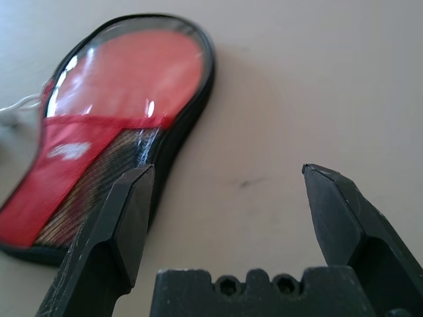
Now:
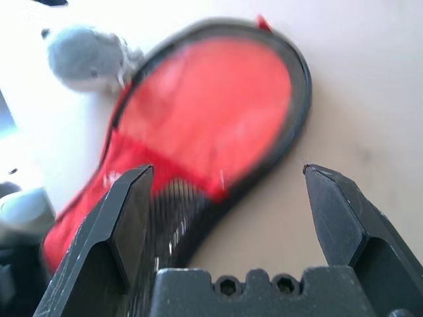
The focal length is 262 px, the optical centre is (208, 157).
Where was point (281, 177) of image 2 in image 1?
[170, 221]
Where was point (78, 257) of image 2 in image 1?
on the gripper
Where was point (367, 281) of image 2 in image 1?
on the gripper
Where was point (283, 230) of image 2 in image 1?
hidden
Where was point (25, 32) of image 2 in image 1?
out of view
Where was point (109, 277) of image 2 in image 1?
on the gripper
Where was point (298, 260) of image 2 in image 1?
hidden
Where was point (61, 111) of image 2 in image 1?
out of view
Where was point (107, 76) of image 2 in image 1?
out of view
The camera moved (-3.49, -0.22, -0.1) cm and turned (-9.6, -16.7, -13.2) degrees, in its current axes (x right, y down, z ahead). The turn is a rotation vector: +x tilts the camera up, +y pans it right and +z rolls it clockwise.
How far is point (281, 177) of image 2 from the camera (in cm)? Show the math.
Match in image 1: (170, 221)
Lens distortion: small
With the camera's turn undone = (170, 221) rotated by (9.6, 16.7, 13.2) degrees = (238, 174)
Shift in x = 238 - 281 = -43 px
Pixels from centre = 238 - 208 = 30 px
Depth = (focal length × move right - pixels from centre × move ahead) / shift = (262 × (-3.49) - 30 × (-0.1)) / (-43) = (-914.38 - (-3)) / (-43) = -911.38 / (-43) = 21.2 cm
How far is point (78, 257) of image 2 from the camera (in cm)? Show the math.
Match in image 1: it moves with the camera, so can't triangulate
Depth ≈ 7.0 cm
